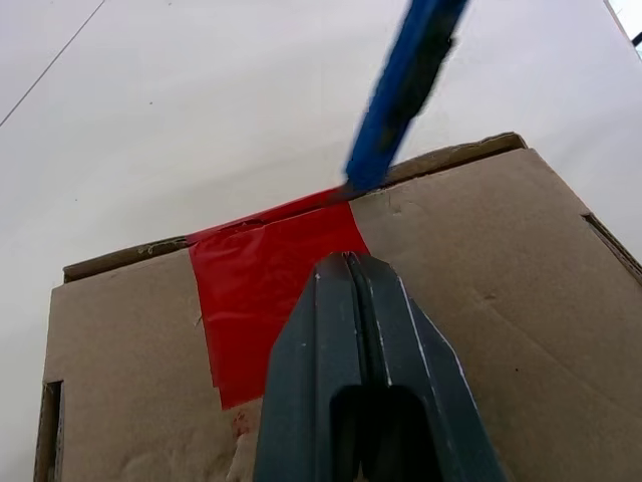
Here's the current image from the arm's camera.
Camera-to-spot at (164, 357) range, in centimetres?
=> Looks like 9.6 cm.
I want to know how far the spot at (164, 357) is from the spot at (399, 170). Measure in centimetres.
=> Estimated: 8.2 cm.
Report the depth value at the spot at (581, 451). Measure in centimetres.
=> Depth: 7.5 cm.
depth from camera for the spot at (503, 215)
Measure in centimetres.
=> 10.6 cm or so.
